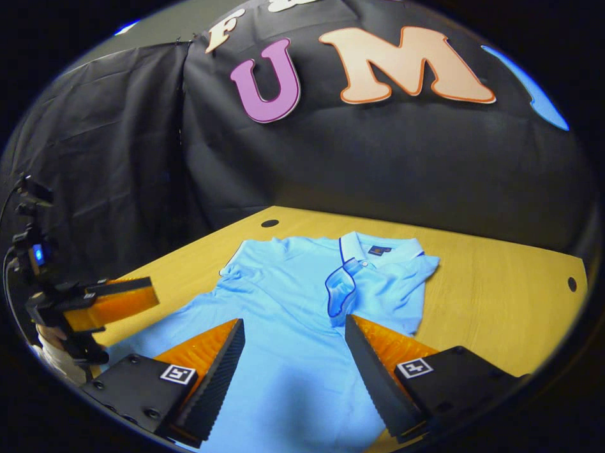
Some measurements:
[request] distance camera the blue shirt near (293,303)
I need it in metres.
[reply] 0.277
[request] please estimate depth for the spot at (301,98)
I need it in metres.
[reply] 0.430
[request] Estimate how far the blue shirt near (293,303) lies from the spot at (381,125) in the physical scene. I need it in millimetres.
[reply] 433
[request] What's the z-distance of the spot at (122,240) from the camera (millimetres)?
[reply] 550
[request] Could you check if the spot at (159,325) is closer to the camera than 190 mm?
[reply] No
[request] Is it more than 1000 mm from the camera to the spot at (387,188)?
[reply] No
